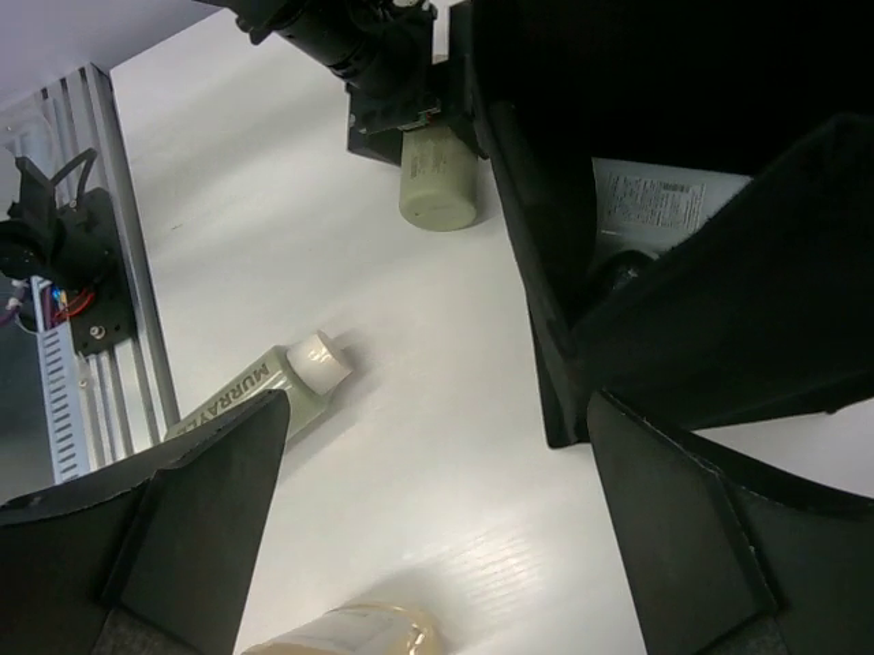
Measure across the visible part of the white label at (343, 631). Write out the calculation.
Physical size: about 8.0 cm
Endpoints: (292, 631), (409, 631)
Apparent size = 409 - 292 = 117 px
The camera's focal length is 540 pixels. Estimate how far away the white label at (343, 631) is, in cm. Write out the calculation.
Distance = focal length * physical size / apparent size = 540 * 8.0 / 117 = 36.9 cm
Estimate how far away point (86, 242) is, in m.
0.55
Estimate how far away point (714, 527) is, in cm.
8.1
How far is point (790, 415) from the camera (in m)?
0.39
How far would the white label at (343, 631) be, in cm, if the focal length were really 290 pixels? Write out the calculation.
Distance = focal length * physical size / apparent size = 290 * 8.0 / 117 = 19.8 cm
